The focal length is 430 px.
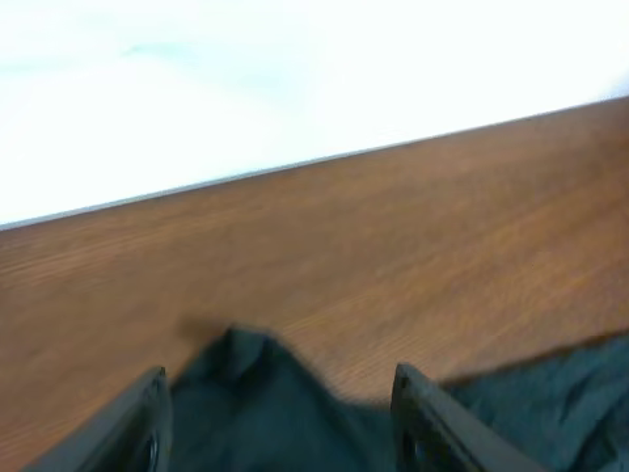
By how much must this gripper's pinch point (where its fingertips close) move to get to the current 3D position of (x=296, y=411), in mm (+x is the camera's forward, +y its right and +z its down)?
(97, -1, 45)

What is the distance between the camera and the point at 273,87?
0.198 metres

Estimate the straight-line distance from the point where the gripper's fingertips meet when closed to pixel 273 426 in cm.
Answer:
10.3

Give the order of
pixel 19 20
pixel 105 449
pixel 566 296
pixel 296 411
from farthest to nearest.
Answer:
1. pixel 566 296
2. pixel 296 411
3. pixel 19 20
4. pixel 105 449

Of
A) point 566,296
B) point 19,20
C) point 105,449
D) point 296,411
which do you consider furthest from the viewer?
point 566,296

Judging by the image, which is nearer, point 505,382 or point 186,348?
point 186,348

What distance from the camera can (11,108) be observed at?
0.444 ft

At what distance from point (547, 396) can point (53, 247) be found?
0.898 feet

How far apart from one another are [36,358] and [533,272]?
0.307 m

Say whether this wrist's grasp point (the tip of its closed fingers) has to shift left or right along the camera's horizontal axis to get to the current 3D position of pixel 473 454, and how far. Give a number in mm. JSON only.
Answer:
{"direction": "right", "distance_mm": 30}

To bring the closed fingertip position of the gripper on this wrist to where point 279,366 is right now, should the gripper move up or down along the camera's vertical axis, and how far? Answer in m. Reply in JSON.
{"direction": "down", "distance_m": 0.027}

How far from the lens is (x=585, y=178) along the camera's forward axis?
15.87 inches

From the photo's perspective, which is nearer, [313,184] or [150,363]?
[150,363]

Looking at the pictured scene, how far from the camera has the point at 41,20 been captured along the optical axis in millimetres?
117

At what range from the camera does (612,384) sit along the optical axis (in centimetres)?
27.9

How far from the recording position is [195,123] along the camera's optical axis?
19.1cm

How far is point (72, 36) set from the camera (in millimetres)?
126

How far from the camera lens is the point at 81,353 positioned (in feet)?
0.559

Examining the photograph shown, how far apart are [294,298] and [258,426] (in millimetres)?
66

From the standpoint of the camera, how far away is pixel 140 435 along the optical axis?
0.074 metres

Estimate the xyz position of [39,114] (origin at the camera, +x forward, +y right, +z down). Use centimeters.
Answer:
(14.3, -9.7, -4.3)

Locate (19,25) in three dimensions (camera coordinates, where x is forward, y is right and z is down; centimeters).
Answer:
(11.5, -8.4, -6.0)

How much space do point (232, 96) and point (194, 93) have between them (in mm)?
19

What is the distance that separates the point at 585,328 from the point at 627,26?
0.811 ft

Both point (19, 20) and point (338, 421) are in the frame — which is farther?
point (338, 421)

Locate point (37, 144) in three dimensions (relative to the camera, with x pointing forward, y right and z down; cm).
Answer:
(15.4, -10.6, -3.5)

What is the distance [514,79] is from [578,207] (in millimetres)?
127
